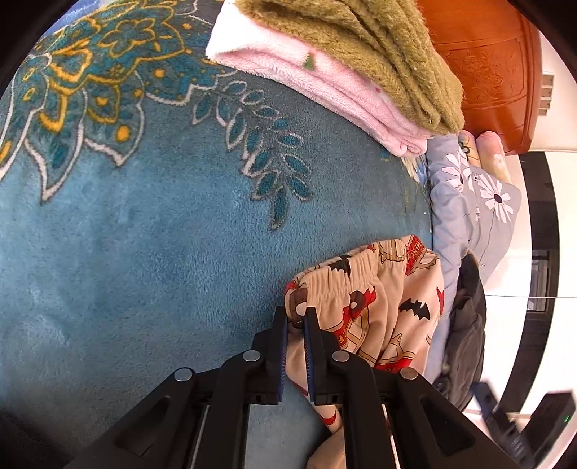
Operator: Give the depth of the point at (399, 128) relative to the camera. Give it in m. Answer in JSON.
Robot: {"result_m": 0.188}
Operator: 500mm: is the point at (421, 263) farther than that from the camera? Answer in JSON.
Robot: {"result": false}
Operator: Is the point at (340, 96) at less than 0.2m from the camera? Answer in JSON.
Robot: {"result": true}
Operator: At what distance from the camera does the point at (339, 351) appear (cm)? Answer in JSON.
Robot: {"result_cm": 7.8}
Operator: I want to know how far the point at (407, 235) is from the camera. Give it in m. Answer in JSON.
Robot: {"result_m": 0.288}
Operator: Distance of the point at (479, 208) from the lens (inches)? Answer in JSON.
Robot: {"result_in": 22.5}
